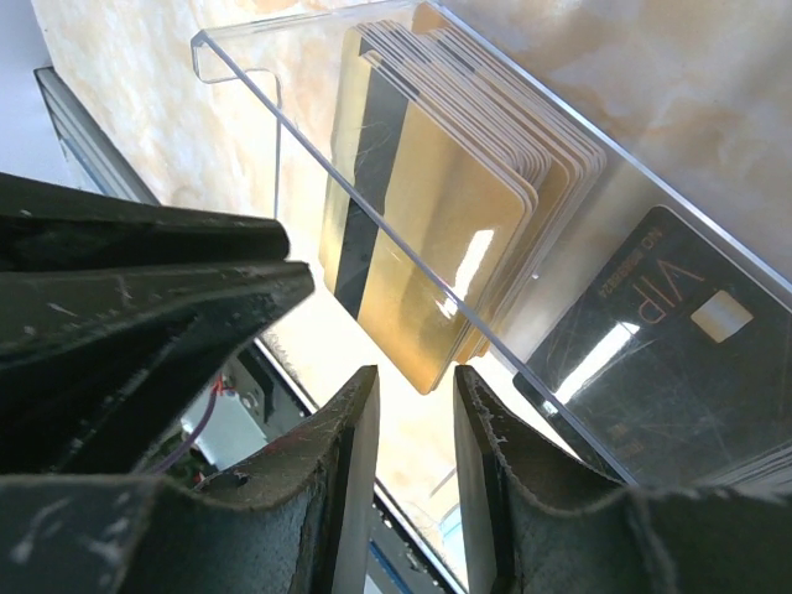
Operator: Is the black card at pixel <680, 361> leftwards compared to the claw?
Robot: no
